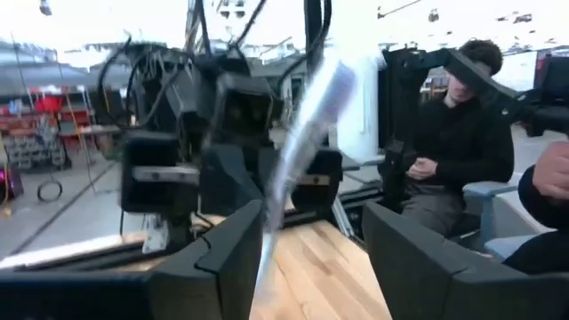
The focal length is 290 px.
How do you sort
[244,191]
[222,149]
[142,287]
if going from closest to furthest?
[142,287], [244,191], [222,149]

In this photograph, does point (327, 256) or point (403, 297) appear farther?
point (327, 256)

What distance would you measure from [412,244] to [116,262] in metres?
0.682

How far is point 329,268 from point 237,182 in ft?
1.333

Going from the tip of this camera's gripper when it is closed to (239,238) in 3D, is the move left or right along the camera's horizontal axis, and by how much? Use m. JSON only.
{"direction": "left", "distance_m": 0.022}

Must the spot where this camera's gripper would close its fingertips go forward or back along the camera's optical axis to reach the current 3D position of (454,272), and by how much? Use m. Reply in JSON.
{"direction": "back", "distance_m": 0.051}

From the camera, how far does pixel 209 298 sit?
54 mm

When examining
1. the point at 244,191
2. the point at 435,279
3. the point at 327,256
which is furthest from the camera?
the point at 327,256

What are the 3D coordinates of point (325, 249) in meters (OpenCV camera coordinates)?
(0.082, 0.182, 0.610)

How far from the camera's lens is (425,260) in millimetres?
66

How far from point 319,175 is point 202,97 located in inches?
5.99

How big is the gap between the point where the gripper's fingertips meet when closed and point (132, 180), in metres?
0.171

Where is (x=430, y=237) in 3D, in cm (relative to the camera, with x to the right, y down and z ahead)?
(3.7, 1.9, 7.5)

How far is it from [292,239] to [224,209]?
469 millimetres

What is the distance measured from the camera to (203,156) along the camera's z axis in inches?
8.91

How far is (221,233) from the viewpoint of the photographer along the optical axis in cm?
7.7

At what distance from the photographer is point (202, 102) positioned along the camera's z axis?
312 mm

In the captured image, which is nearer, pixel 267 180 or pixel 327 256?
pixel 267 180

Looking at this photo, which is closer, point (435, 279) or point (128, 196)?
point (435, 279)

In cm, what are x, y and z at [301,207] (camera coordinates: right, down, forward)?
(1.5, 4.4, 28.4)

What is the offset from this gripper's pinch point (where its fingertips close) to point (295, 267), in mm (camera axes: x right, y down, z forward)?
(6, 182, 446)

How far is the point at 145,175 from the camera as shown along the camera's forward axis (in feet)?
0.737

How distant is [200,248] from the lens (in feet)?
0.224

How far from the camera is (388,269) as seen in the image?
0.275 feet

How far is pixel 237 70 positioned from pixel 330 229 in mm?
489

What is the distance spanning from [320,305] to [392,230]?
42.4cm

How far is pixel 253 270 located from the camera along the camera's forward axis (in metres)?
0.090
